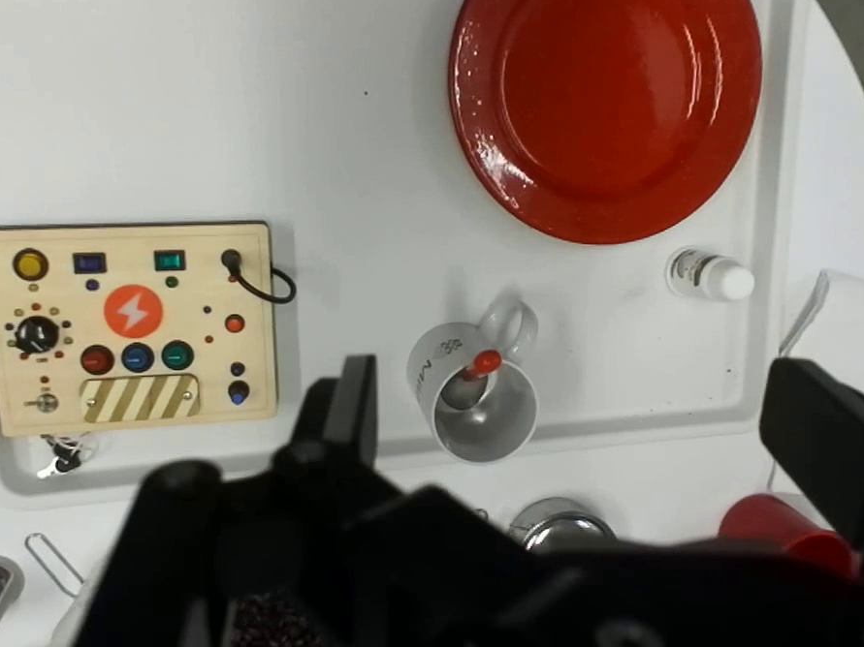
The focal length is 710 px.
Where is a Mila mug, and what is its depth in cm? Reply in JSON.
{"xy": [435, 365], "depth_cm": 52.2}
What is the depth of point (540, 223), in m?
0.563
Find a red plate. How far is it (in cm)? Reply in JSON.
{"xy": [602, 77], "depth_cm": 56.0}
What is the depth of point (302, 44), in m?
0.517
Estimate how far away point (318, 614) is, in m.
0.109
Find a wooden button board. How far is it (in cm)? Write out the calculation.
Position in the image: (127, 327)
Edge pixels: (122, 227), (132, 427)
Apparent size = sqrt((132 - 122)^2 + (427 - 227)^2) = 200 px
Physical size ≈ 14.5 cm
Distance from the camera = focal length * physical size / apparent size = 710 * 14.5 / 200 = 51.5 cm
